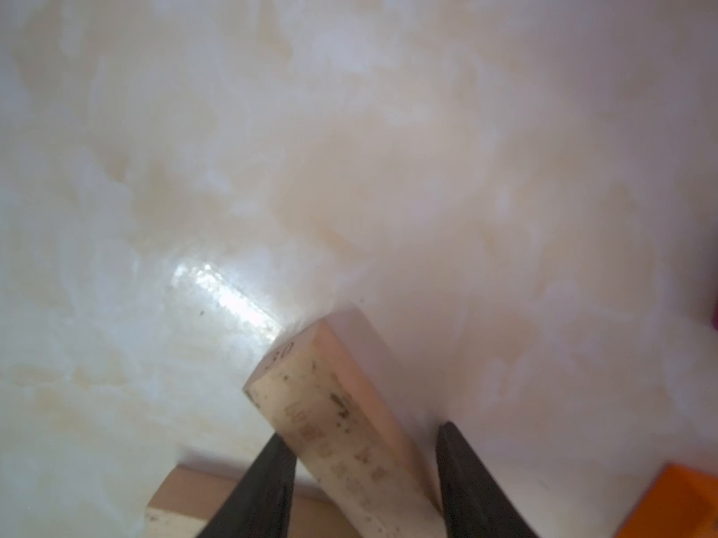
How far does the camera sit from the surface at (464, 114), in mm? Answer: The depth is 71 millimetres.
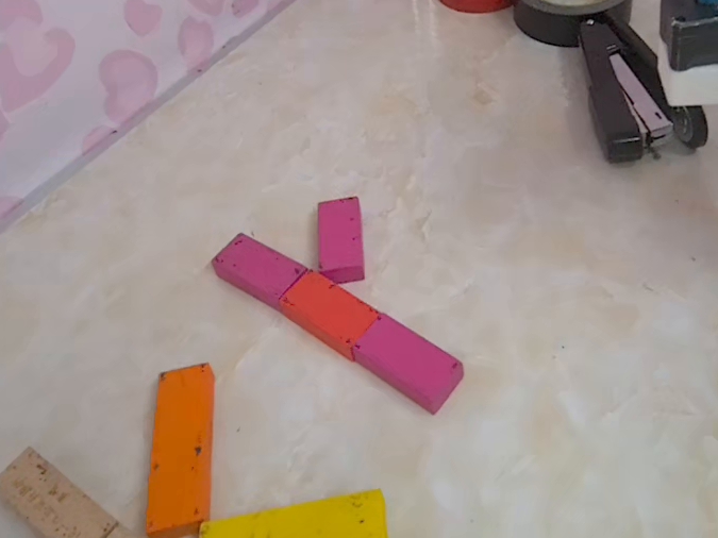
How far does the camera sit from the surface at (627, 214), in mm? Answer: The depth is 465 millimetres.
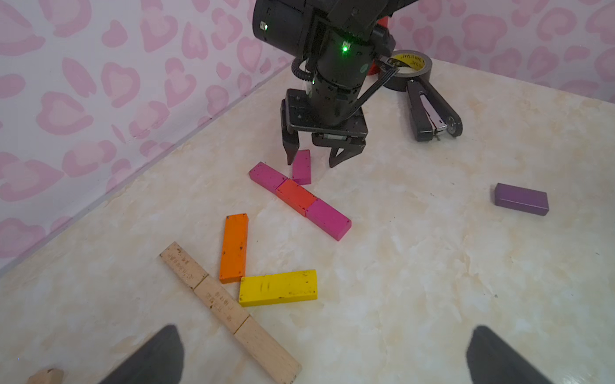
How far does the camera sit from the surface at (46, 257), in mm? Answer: The depth is 444 millimetres.
